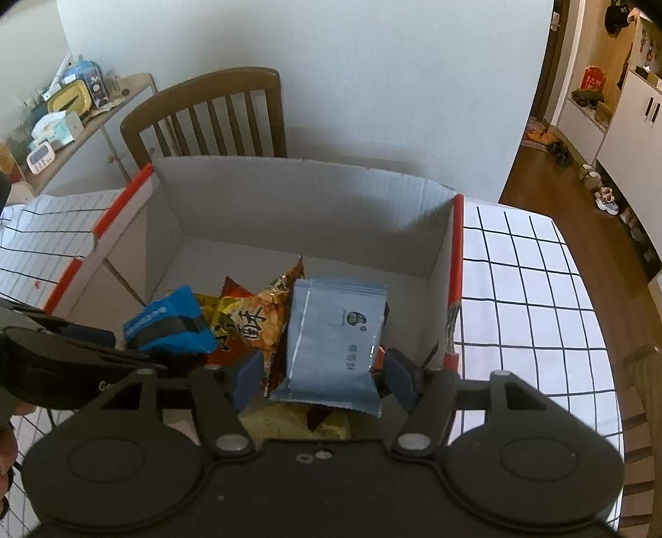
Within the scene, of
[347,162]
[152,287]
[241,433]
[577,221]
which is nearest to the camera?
[241,433]

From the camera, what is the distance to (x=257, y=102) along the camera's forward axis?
762mm

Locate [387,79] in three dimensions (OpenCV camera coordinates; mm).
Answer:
(188, -619, 784)

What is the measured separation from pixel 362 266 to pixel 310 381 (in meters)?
0.16

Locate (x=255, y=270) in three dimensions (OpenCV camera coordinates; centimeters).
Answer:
(-7.0, -1.2, 30.3)

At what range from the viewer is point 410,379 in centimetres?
9.3

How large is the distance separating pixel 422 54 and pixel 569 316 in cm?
83.2

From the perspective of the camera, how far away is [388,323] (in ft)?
0.87

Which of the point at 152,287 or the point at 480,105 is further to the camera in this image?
the point at 480,105

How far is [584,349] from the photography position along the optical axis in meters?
0.23

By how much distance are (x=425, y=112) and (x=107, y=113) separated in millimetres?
999

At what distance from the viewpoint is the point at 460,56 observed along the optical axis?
0.67 meters

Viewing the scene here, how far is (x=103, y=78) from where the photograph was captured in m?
0.68

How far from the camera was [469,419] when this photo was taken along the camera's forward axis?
0.680 feet

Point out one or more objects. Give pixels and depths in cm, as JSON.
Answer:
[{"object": "sideboard", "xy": [136, 84], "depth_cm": 74.0}, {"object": "wooden chair", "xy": [212, 116], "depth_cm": 74.8}, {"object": "pale blue packet", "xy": [334, 344], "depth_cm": 16.9}, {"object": "orange crisp bag", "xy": [265, 319], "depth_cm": 19.4}]

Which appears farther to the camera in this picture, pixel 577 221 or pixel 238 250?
pixel 577 221

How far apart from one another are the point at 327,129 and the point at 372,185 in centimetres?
87.1

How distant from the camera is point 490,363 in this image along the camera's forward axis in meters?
0.23
